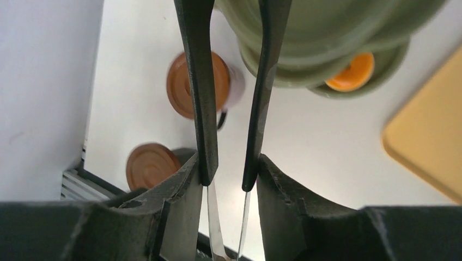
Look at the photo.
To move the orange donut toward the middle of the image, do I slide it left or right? left
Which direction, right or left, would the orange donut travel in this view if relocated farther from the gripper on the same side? right
